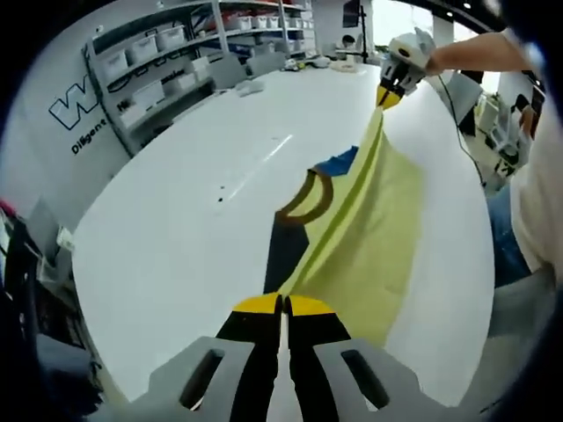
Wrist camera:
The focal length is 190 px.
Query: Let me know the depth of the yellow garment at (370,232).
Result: 26.1 cm
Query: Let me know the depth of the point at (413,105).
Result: 58.6 cm
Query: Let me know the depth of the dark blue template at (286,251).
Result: 26.9 cm
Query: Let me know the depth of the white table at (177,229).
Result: 31.8 cm
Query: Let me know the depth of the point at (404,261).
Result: 22.9 cm
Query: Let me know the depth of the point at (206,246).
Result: 29.0 cm
